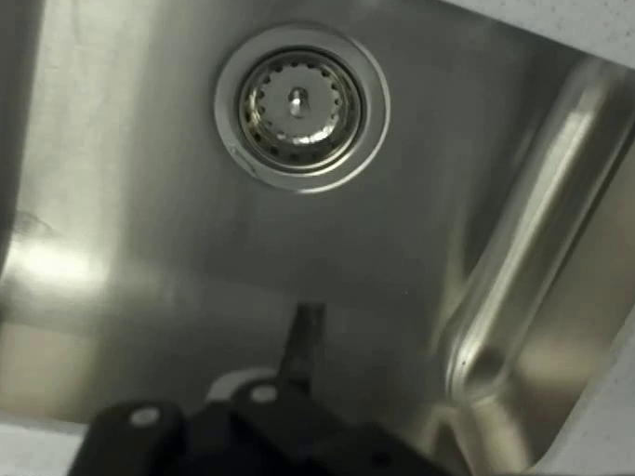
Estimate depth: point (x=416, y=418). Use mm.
From the lens, point (x=416, y=418) is about 517 mm away.
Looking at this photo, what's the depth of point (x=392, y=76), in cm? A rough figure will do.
Point (x=392, y=76) sits 47 cm from the camera.
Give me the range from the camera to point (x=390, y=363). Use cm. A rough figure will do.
In camera coordinates, point (x=390, y=363) has a depth of 54 cm.
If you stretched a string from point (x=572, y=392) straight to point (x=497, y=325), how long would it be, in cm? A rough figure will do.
The real-world distance between point (x=572, y=392) and point (x=497, y=325) is approximately 11 cm.
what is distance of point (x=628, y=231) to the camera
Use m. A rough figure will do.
The z-distance from the camera to point (x=628, y=231) is 0.41 m.
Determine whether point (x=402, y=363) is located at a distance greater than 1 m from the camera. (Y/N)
N
